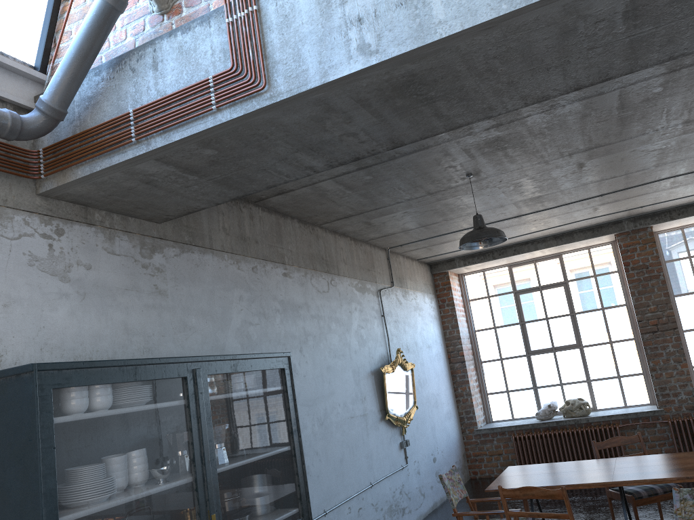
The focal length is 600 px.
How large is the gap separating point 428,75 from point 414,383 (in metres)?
6.45

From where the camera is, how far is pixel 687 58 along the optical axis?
4.37 m

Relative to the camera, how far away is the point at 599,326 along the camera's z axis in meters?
10.7

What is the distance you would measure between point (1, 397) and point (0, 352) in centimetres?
52

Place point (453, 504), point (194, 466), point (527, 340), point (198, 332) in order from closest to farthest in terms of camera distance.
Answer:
point (194, 466) → point (198, 332) → point (453, 504) → point (527, 340)

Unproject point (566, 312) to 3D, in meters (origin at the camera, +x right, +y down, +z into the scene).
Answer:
(3.99, 0.96, 10.94)

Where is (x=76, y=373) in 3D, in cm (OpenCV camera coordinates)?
(-138, 58, 307)

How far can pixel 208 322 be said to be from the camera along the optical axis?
16.5ft

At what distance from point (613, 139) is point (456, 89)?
335cm

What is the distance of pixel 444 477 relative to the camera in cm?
571

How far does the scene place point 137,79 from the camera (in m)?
3.51

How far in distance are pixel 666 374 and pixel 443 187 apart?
5.54m

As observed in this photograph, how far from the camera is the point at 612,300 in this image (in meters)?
10.6

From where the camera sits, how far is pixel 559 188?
7.38m

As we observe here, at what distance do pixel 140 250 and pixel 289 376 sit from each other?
1523 mm

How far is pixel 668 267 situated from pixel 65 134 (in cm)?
984

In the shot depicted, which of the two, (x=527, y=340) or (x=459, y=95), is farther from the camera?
(x=527, y=340)

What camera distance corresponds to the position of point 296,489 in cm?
465

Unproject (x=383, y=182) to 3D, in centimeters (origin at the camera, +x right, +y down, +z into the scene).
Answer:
(38, -79, 611)

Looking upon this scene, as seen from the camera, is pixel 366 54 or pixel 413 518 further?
pixel 413 518

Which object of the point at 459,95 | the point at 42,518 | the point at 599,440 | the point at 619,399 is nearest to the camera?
the point at 42,518

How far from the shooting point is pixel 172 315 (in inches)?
184

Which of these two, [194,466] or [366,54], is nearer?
[366,54]
